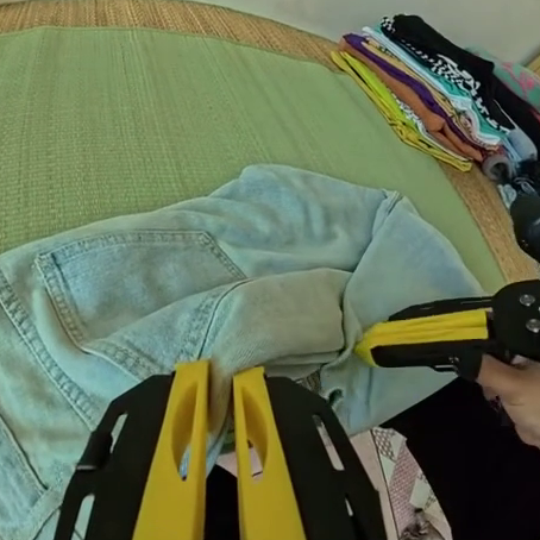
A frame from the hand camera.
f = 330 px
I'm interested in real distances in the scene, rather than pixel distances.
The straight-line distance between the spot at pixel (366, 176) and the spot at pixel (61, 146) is 51.6cm.
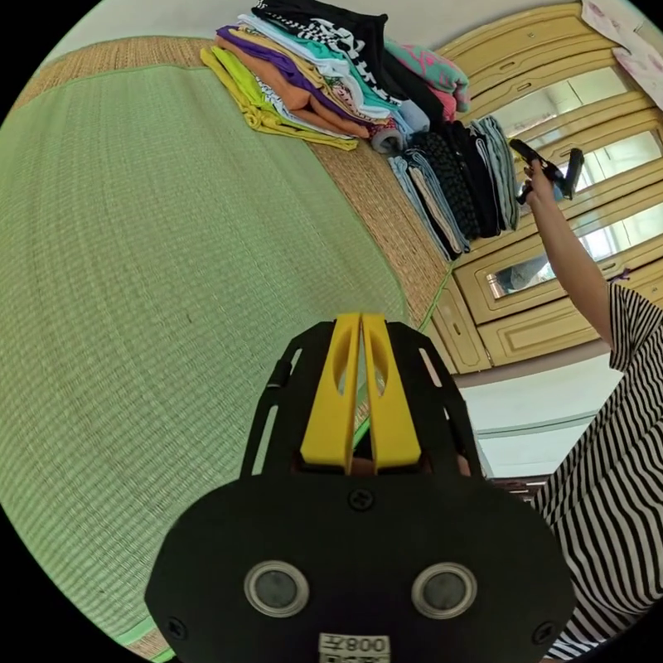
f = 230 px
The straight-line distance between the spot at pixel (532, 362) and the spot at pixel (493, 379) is 29.5cm.
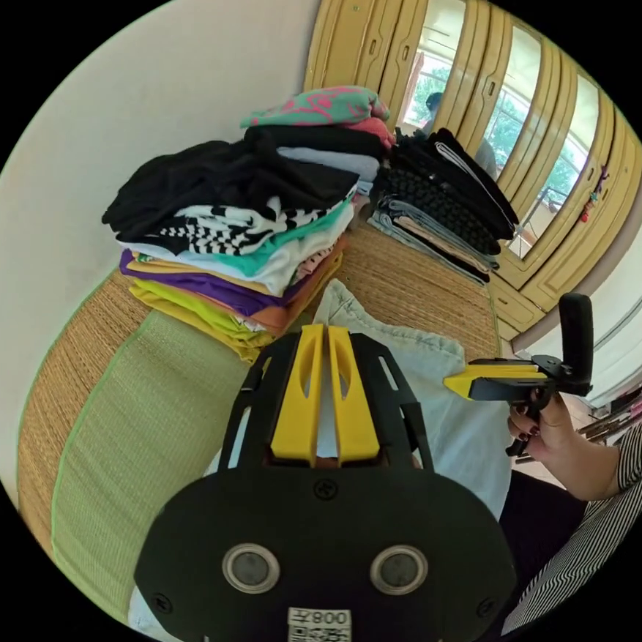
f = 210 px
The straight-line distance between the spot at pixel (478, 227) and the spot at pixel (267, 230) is 61.4cm.
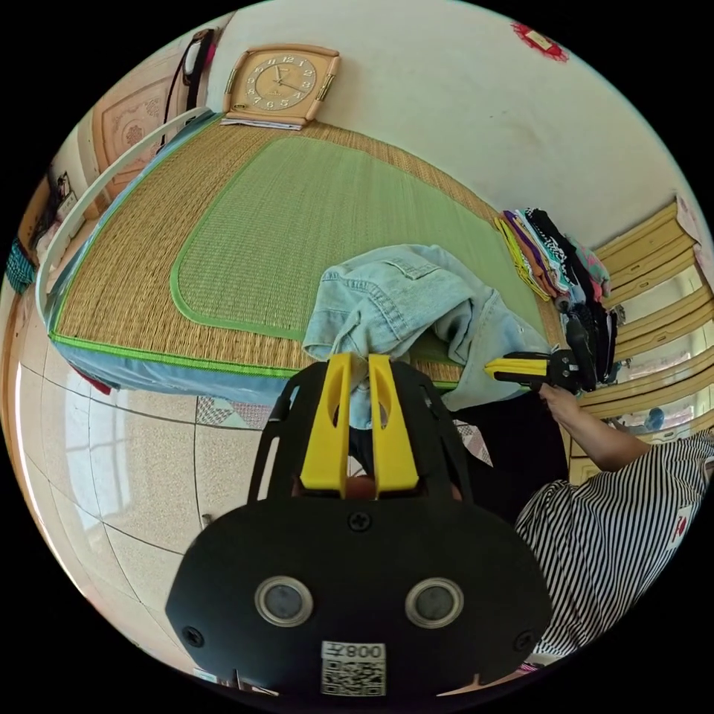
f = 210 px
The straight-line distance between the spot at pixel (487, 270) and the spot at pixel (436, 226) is 24.2cm.
